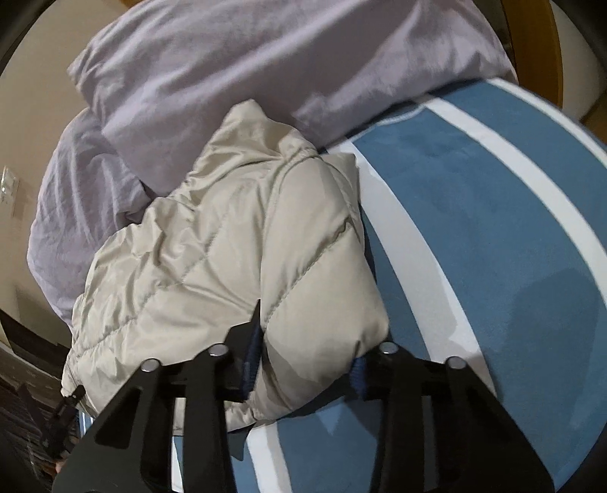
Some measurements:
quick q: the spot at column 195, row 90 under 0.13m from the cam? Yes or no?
No.

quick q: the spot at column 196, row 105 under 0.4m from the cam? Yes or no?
Yes.

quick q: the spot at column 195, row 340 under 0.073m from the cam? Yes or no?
No.

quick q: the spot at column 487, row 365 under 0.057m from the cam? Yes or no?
No.

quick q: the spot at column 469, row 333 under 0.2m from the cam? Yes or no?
Yes.

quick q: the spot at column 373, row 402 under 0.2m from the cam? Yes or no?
Yes.

